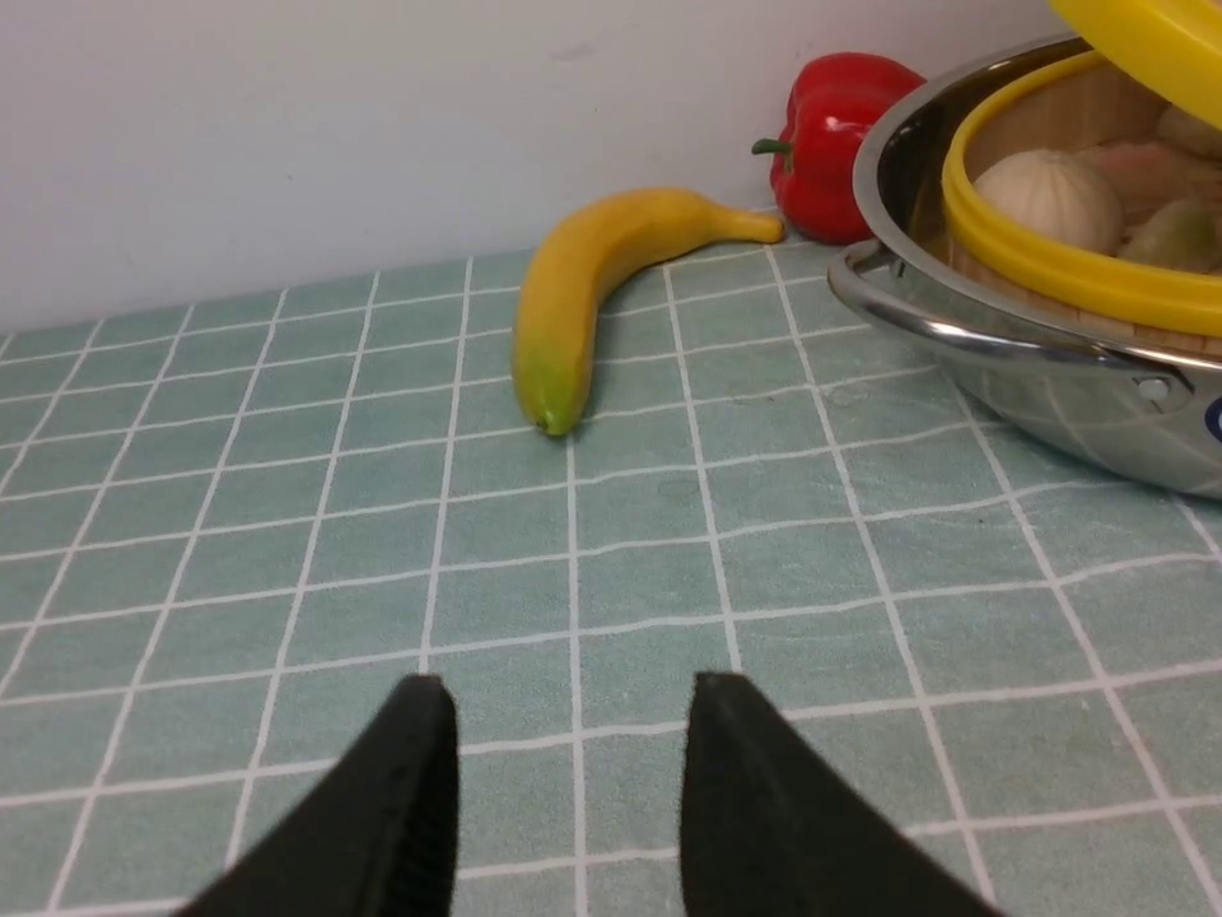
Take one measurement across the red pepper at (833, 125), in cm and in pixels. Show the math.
Actual span ≈ 7.8 cm
Opposite edges: (798, 229), (859, 52)
Apparent span = √((859 − 798)² + (229 − 52)²) = 187 px
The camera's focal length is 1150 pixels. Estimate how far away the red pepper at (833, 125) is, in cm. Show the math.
Distance from the camera = focal length × actual span / apparent span = 1150 × 7.8 / 187 = 48.0 cm
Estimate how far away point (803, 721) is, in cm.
30.7
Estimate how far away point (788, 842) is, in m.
0.083
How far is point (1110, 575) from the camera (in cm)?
33.2
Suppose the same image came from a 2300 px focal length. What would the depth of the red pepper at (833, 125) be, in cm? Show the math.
Distance from the camera = focal length × actual span / apparent span = 2300 × 7.8 / 187 = 95.9 cm
